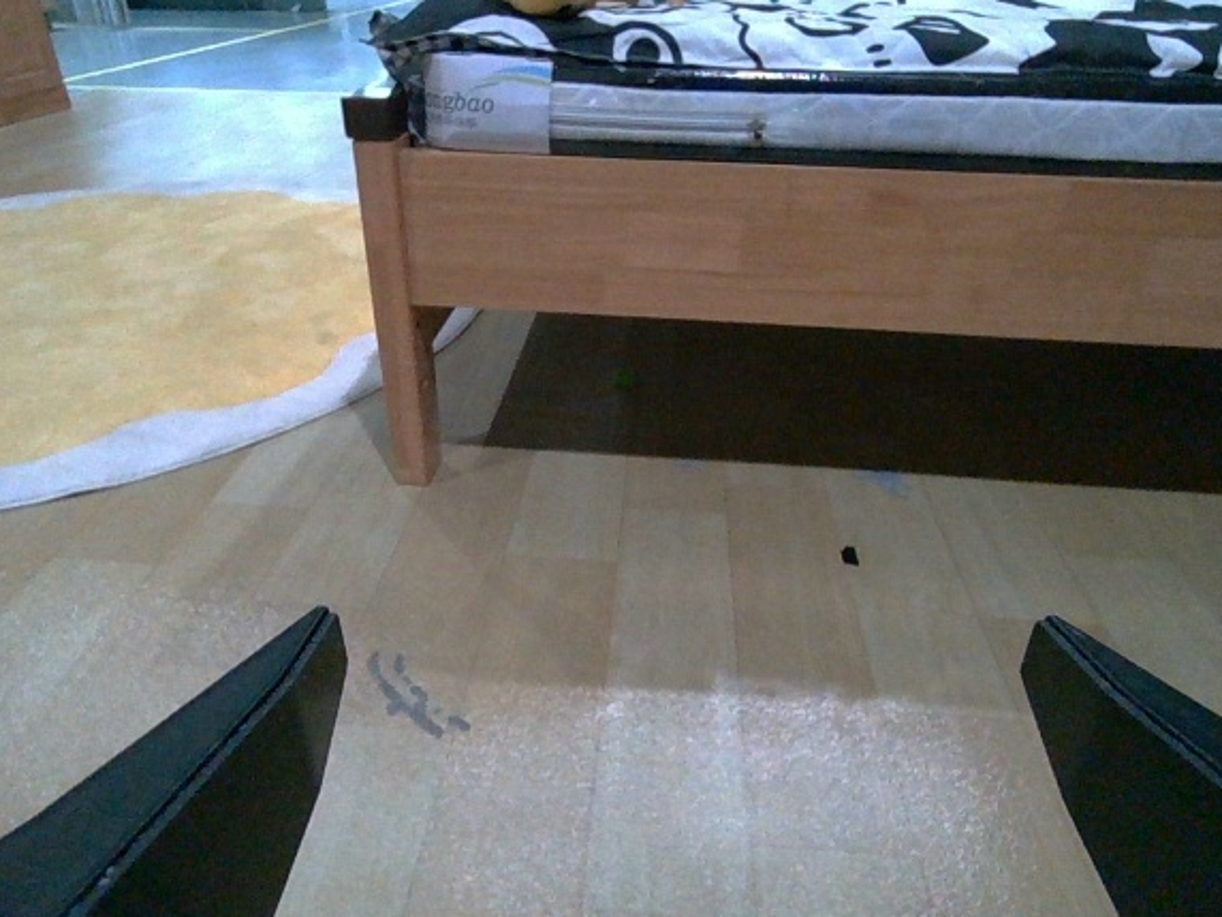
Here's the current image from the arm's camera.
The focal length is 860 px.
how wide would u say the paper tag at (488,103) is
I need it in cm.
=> 8.4
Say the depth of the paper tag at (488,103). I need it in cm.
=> 79.2
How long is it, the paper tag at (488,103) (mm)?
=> 121
